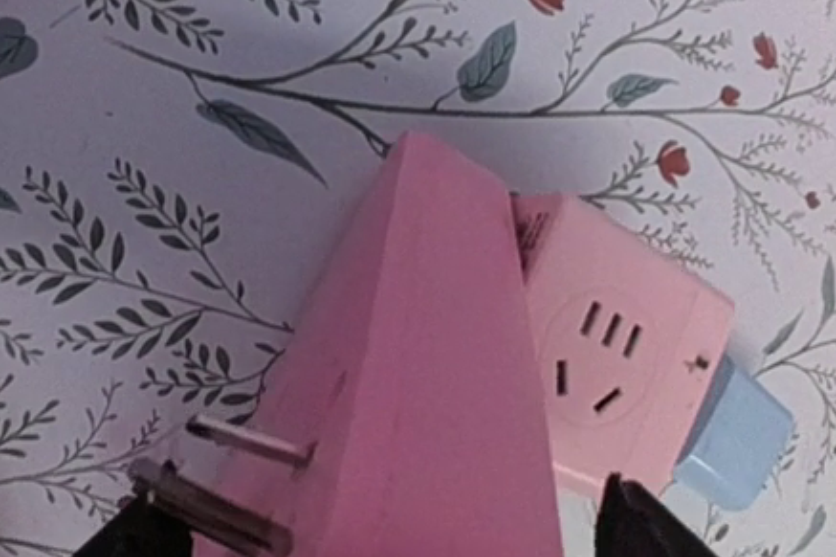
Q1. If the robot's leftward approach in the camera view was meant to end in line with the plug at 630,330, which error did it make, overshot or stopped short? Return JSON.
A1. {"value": "overshot"}

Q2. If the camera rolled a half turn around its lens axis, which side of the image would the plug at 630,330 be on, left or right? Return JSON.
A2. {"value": "left"}

